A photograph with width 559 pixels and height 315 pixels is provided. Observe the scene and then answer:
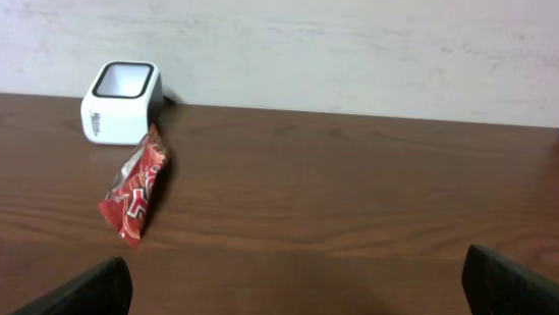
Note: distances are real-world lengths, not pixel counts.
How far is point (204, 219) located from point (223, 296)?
0.324ft

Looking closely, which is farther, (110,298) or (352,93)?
(352,93)

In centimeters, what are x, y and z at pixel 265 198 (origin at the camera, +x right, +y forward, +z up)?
(-1.6, 38.9, -4.8)

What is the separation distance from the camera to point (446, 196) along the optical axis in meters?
0.410

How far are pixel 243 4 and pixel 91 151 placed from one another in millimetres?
318

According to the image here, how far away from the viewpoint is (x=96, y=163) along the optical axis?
1.421 feet

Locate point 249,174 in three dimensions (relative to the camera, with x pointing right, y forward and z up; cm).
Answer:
(-3.8, 43.0, -2.2)

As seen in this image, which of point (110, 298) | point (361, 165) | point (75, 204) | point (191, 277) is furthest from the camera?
point (361, 165)

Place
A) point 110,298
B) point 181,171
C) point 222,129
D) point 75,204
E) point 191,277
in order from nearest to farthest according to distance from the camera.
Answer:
point 110,298 → point 191,277 → point 75,204 → point 181,171 → point 222,129

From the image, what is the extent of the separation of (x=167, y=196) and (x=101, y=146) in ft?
0.535

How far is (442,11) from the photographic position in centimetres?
52.9

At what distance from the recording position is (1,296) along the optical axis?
0.266m

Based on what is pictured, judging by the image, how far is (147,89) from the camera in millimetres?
475

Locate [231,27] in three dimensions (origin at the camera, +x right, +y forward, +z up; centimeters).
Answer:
(-7.8, 54.7, 21.4)

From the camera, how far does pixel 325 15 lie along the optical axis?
536mm

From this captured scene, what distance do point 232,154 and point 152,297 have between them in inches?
9.30

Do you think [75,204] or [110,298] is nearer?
[110,298]

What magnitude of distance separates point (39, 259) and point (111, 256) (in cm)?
6.1

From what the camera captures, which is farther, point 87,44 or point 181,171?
point 87,44

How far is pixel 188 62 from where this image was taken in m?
0.577

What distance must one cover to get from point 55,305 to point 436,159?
1.673 ft

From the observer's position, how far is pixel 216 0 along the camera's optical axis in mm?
527

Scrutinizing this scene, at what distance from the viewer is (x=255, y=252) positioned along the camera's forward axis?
0.317 metres
